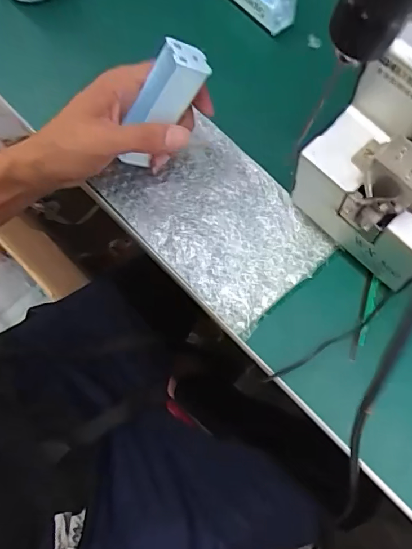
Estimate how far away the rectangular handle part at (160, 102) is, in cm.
35.0
